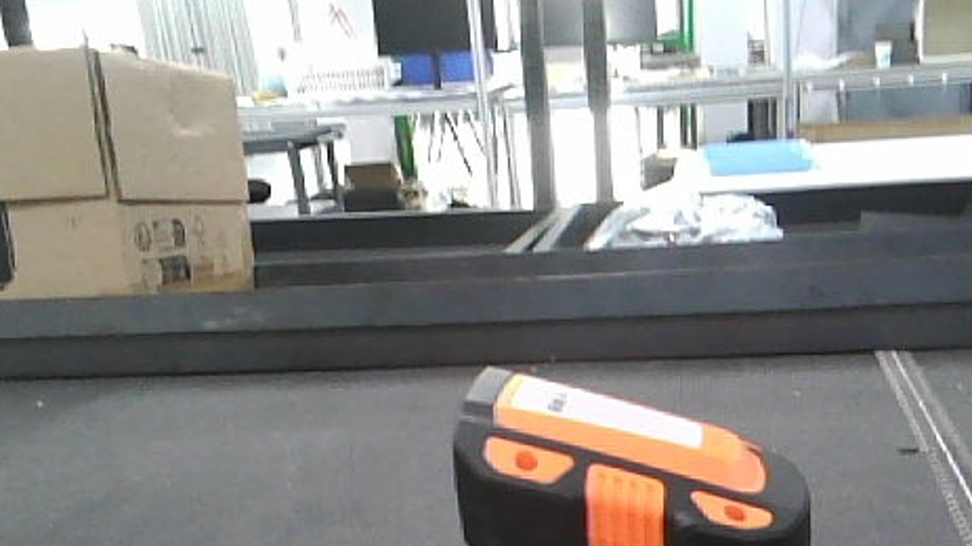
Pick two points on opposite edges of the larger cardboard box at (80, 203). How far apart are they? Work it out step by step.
Actual size ≈ 21.9 cm
Edge pixels: (74, 48), (85, 294)
Apparent size = √((85 − 74)² + (294 − 48)²) = 246 px
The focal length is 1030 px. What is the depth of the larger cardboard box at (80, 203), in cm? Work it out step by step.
Distance = focal length × actual size ÷ apparent size = 1030 × 21.9 ÷ 246 = 91.7 cm
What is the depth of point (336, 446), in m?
0.77
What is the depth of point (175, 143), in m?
1.05
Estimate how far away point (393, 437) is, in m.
0.77
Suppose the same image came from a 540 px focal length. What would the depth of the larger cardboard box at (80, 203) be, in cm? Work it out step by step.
Distance = focal length × actual size ÷ apparent size = 540 × 21.9 ÷ 246 = 48.1 cm
